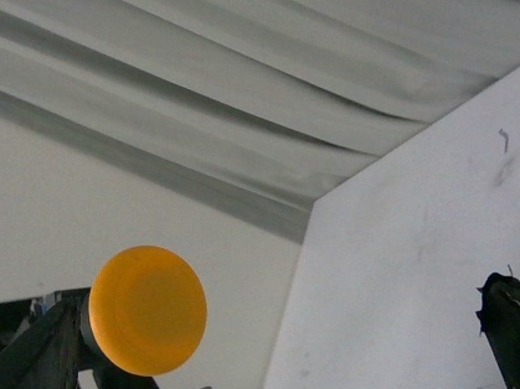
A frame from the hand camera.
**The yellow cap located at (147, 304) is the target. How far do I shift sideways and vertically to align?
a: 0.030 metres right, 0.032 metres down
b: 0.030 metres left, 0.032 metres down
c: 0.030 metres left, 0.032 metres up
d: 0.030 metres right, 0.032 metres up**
b

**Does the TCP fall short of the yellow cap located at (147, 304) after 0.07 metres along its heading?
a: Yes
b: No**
b

